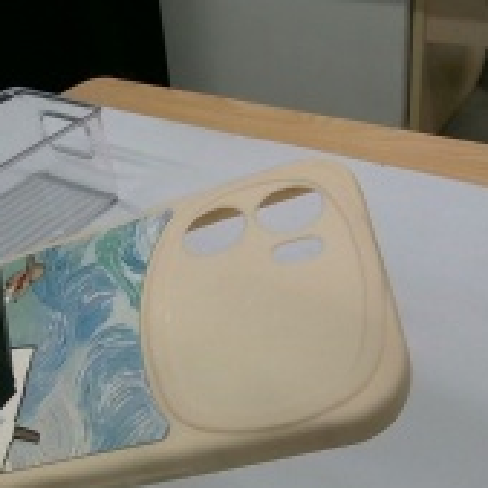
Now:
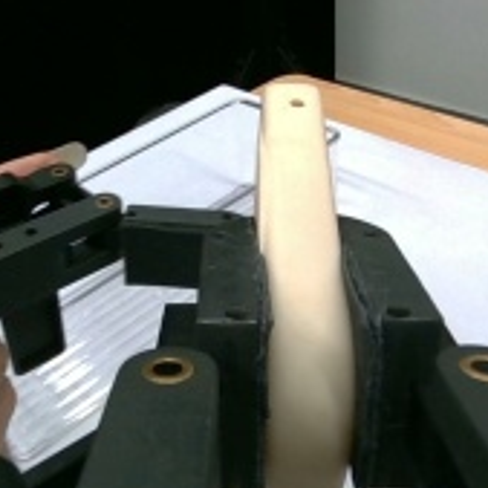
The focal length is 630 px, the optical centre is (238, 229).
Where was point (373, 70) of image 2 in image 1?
[208, 78]
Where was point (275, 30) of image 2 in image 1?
[109, 50]
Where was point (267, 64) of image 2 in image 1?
hidden
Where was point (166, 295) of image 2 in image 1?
out of view
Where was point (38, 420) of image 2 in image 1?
out of view
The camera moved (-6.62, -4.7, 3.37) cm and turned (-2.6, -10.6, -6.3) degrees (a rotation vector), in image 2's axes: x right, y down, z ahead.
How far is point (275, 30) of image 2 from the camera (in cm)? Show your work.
Same point in image 1: (109, 50)
Lens distortion: small
Without the rotation = (109, 50) rotated by (2.6, 10.6, 6.3) degrees = (248, 15)
Disparity in x = 248 - 275 = -27 px
Pixels from centre = 248 - 238 = 10 px
Depth = (focal length * move right - pixels from centre * move ahead) / disparity = (630 * (-6.62) - 10 * 3.37) / (-27) = (-4170.6 - 33.7) / (-27) = -4204.3 / (-27) = 155.7 cm
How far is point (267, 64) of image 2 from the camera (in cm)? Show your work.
Same point in image 1: hidden, so can't triangulate
Estimated depth: about 160.2 cm
